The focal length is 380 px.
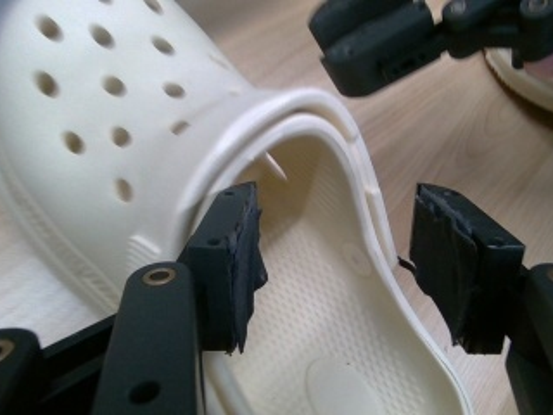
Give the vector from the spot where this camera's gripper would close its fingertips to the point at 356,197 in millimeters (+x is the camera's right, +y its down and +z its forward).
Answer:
(11, -5, 19)

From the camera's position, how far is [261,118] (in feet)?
0.323

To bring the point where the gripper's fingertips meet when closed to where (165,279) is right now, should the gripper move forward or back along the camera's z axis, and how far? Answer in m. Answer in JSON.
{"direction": "back", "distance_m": 0.040}

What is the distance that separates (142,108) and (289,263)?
89mm

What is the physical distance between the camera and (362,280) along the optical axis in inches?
6.09

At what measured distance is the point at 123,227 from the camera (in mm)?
115

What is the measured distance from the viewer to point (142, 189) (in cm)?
11.4

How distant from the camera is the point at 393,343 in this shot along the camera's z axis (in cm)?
15.6

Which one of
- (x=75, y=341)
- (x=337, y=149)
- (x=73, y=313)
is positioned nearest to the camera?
(x=75, y=341)

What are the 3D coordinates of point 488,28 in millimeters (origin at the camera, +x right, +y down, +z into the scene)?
(66, -56, 112)

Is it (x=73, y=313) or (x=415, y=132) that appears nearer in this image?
(x=73, y=313)

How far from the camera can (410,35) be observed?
4.90 inches

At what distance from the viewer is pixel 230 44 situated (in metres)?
0.235

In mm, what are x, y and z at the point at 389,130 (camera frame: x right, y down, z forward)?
(75, -51, 243)

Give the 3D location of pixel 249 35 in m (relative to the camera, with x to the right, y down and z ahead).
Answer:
(-0.017, -0.110, 0.241)

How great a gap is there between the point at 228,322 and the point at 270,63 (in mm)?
199

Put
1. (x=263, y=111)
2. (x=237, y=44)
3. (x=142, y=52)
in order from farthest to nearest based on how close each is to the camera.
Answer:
(x=237, y=44), (x=142, y=52), (x=263, y=111)

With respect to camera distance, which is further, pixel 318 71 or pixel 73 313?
pixel 318 71

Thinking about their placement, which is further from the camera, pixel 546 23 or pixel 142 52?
pixel 142 52

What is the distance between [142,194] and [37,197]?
0.145 ft

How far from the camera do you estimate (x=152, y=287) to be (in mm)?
68

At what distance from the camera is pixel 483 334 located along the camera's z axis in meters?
0.078

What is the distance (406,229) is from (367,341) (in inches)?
3.33

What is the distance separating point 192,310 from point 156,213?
43 mm

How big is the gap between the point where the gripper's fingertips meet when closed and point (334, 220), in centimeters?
3.8

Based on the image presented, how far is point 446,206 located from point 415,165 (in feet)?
0.530

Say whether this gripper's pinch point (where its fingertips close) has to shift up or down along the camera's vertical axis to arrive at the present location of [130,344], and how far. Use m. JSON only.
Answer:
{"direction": "down", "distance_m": 0.018}
